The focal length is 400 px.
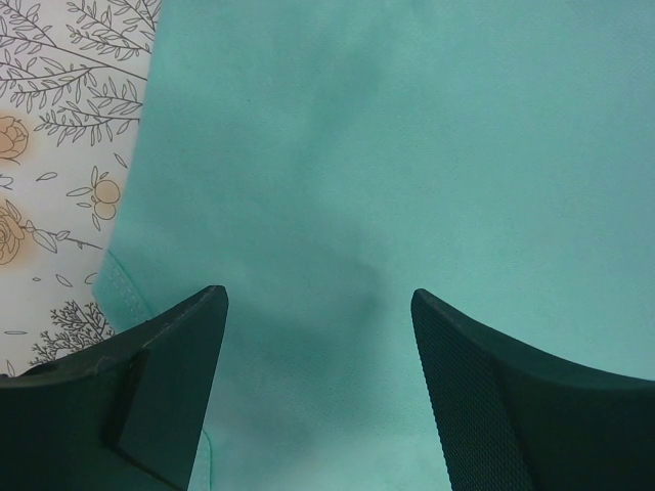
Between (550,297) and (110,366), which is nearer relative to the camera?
(110,366)

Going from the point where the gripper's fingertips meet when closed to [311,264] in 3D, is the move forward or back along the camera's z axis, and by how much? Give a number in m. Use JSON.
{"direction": "forward", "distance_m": 0.024}

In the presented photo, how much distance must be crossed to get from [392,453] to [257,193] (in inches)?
5.39

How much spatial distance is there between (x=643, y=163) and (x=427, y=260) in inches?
4.12

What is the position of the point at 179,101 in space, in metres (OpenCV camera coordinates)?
(-0.056, -0.059, 0.159)

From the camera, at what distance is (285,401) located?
0.599 feet

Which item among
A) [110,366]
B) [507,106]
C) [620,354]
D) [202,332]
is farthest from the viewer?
[620,354]

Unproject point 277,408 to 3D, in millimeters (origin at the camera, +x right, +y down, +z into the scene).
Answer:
(-19, 73, 183)

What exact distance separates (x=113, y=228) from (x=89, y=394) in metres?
0.117

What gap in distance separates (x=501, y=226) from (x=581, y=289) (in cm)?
5.0

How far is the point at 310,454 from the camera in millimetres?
188

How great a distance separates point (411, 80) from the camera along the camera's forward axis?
163 mm

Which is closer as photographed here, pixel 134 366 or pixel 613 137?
pixel 134 366

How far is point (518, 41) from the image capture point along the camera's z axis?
0.536 feet

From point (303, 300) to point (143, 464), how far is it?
9.9 centimetres

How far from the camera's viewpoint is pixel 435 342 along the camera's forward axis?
0.384 feet

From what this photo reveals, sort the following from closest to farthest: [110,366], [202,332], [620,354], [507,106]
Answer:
[110,366]
[202,332]
[507,106]
[620,354]

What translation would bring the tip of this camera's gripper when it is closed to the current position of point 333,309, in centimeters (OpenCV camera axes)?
(0.7, 0.8, 2.7)

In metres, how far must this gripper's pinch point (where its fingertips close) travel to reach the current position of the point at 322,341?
0.037

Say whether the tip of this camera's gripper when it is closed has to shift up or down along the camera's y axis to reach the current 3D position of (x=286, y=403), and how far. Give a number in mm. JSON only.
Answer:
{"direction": "down", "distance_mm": 52}

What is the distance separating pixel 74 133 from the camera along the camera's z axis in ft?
0.522

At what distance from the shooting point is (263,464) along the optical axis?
0.614ft

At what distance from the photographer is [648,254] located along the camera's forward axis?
7.15 inches

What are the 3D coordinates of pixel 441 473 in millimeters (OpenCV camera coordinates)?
(59, 109, 193)

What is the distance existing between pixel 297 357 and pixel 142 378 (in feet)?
0.337

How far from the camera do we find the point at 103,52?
155mm
